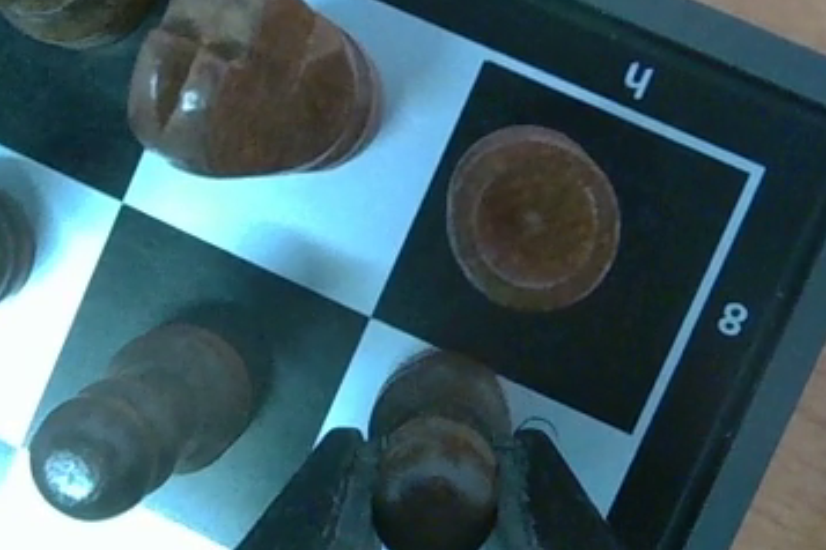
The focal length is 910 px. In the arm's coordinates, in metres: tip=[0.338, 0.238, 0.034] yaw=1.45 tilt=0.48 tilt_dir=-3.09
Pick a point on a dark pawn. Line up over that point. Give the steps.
Dark pawn: pixel (167, 410)
Where the gripper would land: (443, 480)
Offset right in the picture ~ -0.025 m
Offset up in the picture ~ 0.009 m
Picture right, in the arm's axes = (cos(yaw), sin(yaw)) = (cos(1.45), sin(1.45)) = (0.121, 0.993)
Picture up, in the arm's axes = (-sin(yaw), cos(yaw)) = (-0.993, 0.121)
Move = offset right * picture right + offset up * picture up = -0.025 * (0.121, 0.993) + 0.009 * (-0.993, 0.121) = (-0.012, -0.024) m
Target = tip + move = (0.338, 0.238) + (-0.012, -0.024) = (0.326, 0.214) m
Length of the move = sqrt((-0.012)**2 + (-0.024)**2) = 0.027 m
Lined up before the move (within 0.02 m)? 0.027 >= 0.02, so no
